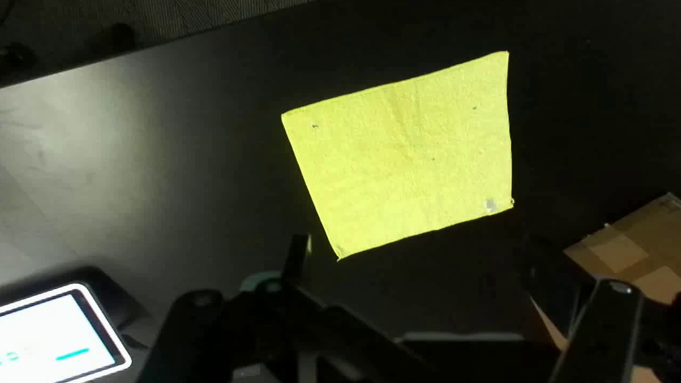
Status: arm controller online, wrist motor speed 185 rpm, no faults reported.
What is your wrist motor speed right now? My wrist motor speed is 185 rpm.
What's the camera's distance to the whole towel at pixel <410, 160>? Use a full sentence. The camera's distance to the whole towel at pixel <410, 160> comes out to 63.7 cm.
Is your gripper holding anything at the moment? No, nothing visible
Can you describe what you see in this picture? A yellow cloth lies flat on a dark table, with a lit screen at the lower left, a cardboard box at the right and dark gripper parts along the bottom.
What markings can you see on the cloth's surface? A few small dark specks and a pale spot
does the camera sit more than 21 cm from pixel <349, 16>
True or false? True.
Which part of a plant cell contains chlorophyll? The chloroplast
